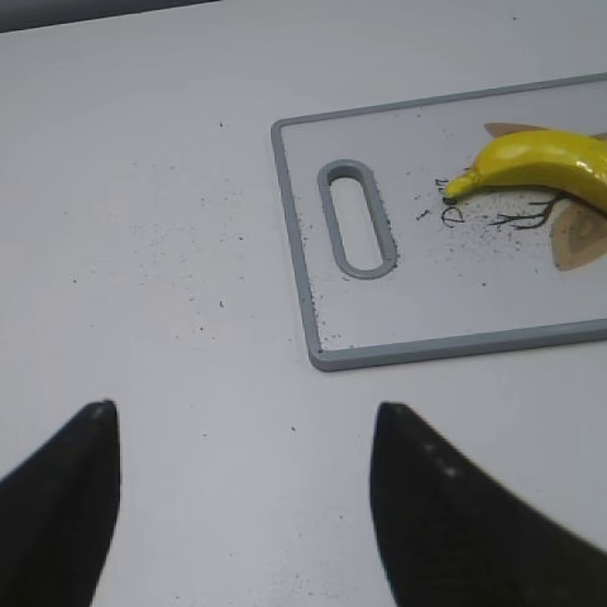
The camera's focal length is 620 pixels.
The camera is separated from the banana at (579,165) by 40 cm.
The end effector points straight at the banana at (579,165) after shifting 22 cm to the right and 0 cm up.
